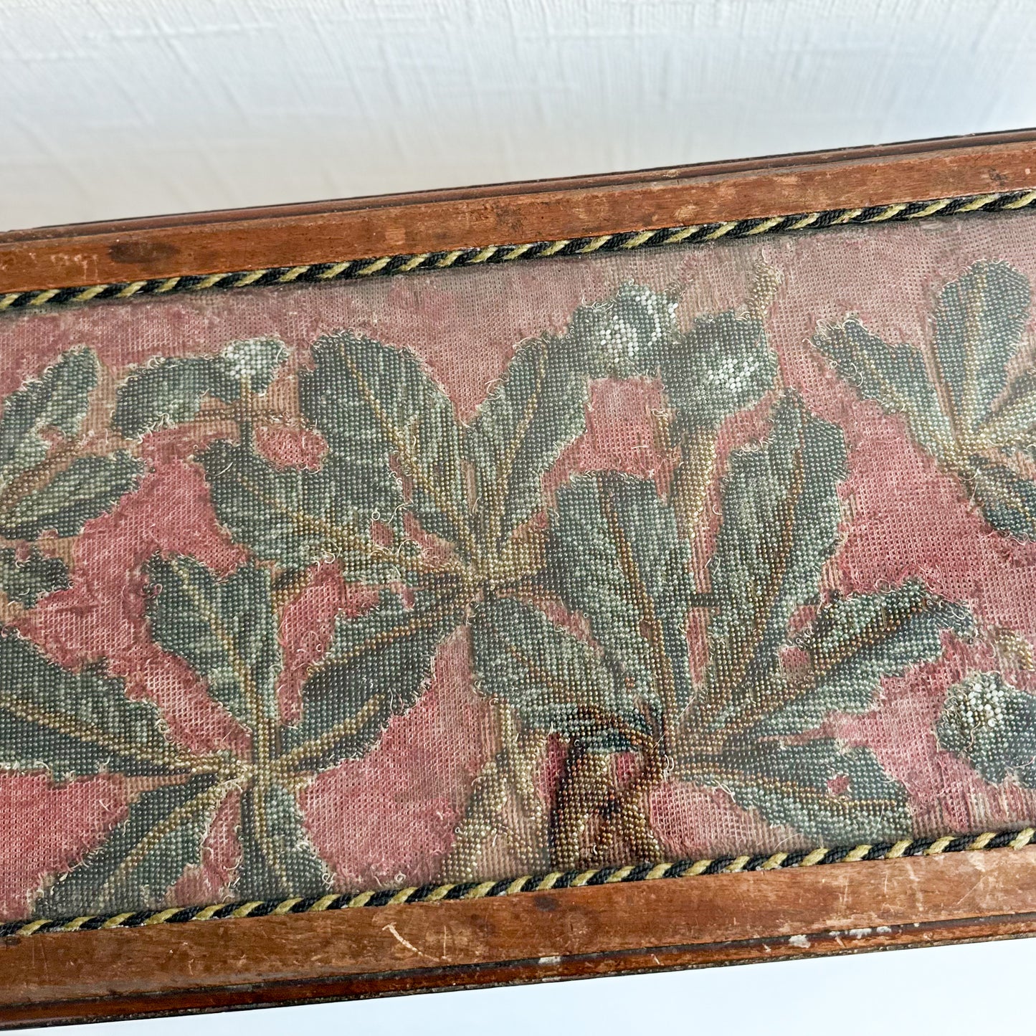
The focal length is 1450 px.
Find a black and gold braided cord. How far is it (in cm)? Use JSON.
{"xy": [523, 885], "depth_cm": 29.5}
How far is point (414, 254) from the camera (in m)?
0.327
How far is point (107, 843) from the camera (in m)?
0.298
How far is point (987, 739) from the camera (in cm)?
29.5
